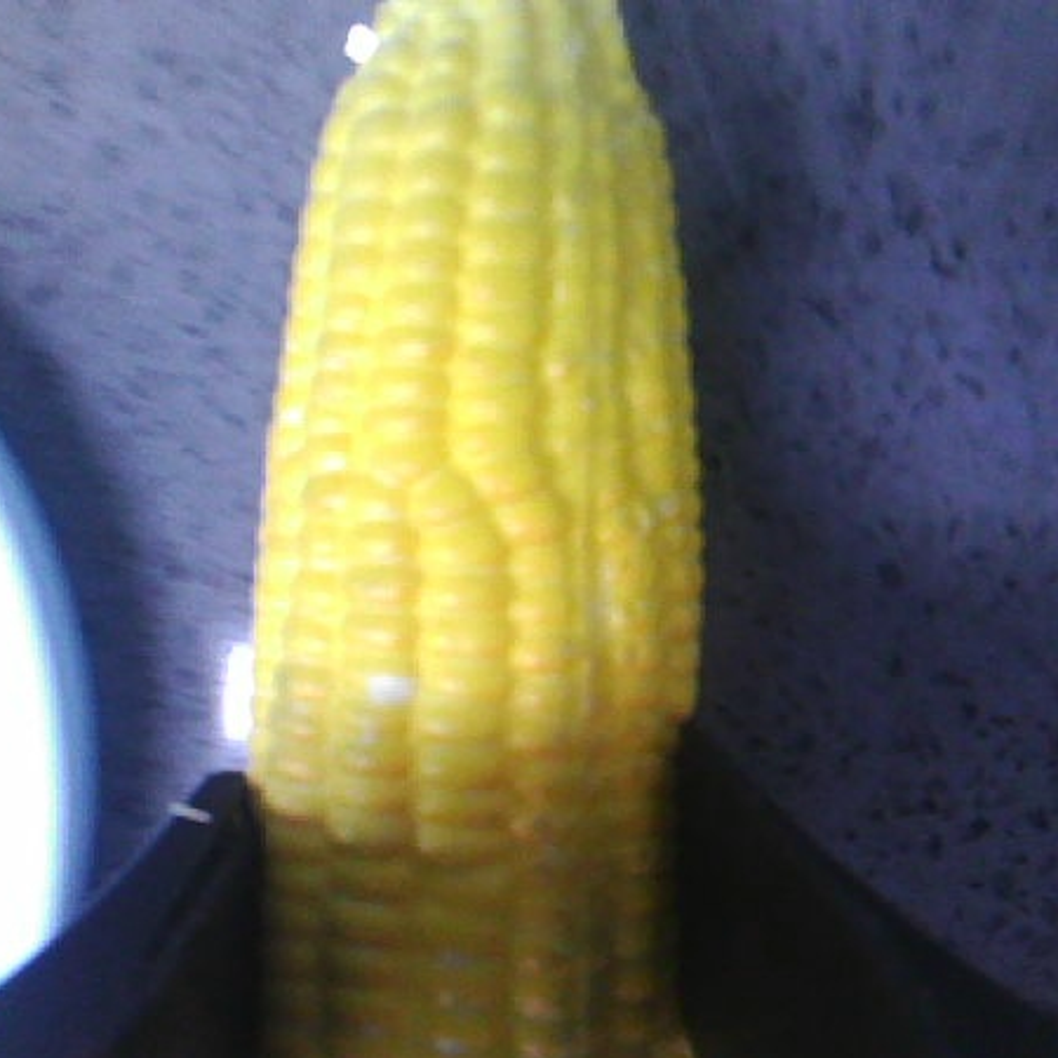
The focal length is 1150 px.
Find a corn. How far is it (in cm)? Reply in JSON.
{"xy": [476, 577], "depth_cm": 10.0}
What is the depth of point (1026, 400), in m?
0.141
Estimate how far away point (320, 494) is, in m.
0.106
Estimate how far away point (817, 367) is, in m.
0.148
